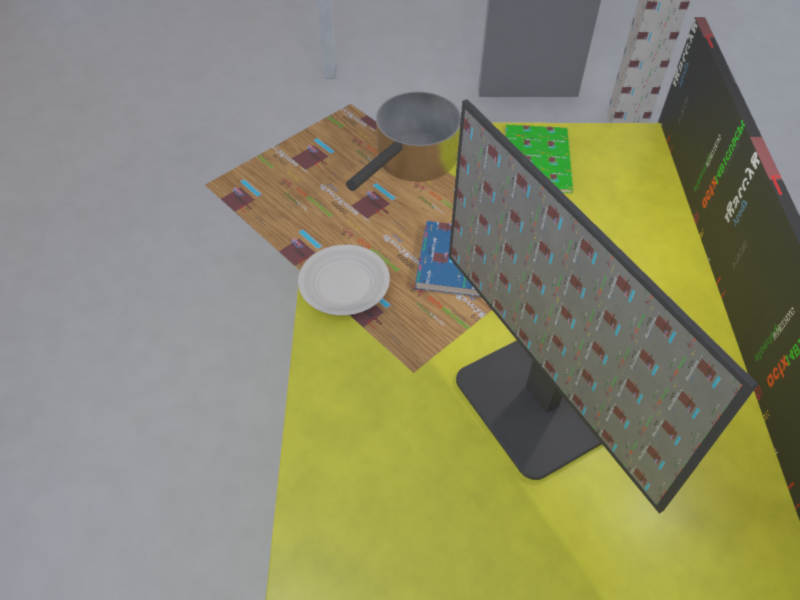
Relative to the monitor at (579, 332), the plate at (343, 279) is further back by 1.2 feet.
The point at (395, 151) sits 4.6 feet from the camera.
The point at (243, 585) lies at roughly 5.2 feet from the camera.
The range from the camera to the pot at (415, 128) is 5.1 feet.
